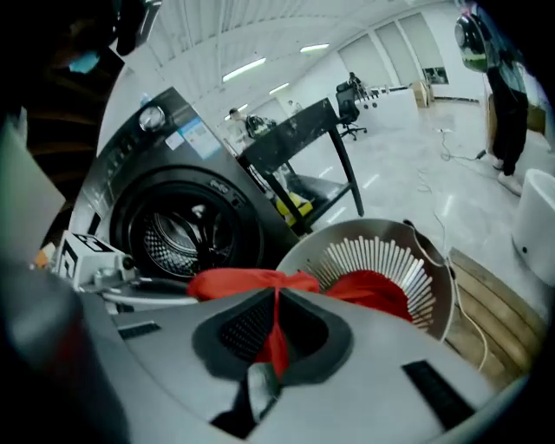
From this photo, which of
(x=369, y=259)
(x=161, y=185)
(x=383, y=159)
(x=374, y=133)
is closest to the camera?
(x=161, y=185)

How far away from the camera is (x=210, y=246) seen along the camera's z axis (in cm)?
82.0

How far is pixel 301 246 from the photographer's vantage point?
13.04 inches

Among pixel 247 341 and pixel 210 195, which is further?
pixel 210 195

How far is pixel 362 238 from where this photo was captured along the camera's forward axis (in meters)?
0.30

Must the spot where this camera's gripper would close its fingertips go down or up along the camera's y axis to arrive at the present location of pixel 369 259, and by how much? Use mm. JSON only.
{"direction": "down", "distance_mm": 59}

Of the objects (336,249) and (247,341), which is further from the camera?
(336,249)

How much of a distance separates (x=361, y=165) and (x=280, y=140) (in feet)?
4.80

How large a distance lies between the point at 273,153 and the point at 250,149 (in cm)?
9.8

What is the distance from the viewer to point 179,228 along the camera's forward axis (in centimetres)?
68.5

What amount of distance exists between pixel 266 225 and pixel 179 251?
2.164 feet

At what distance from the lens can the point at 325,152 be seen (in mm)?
2391

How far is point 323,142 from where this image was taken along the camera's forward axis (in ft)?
9.31

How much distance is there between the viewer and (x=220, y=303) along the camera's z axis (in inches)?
3.01

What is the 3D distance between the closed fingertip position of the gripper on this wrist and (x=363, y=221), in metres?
0.27

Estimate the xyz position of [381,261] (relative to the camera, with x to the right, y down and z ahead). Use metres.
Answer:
(0.291, 0.113, 0.310)

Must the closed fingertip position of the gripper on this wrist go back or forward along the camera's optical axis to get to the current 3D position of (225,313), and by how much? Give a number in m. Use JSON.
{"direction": "back", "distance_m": 0.043}

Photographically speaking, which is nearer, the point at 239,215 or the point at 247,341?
the point at 247,341

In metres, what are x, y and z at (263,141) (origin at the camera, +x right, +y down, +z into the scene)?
(-0.064, -0.322, 0.475)

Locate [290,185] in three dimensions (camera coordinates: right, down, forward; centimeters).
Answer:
(10.5, -35.6, 123.0)

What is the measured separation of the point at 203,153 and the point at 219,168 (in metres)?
0.06

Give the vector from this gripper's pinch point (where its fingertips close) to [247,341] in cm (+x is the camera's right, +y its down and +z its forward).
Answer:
(-1.5, 2.9, -3.6)

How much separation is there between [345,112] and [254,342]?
318.4 cm

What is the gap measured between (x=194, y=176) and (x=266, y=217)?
25.3cm

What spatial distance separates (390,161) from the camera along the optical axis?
1166 mm

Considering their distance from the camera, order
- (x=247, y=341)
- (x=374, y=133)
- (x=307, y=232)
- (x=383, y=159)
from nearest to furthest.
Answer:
1. (x=247, y=341)
2. (x=307, y=232)
3. (x=383, y=159)
4. (x=374, y=133)

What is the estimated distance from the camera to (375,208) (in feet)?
3.06
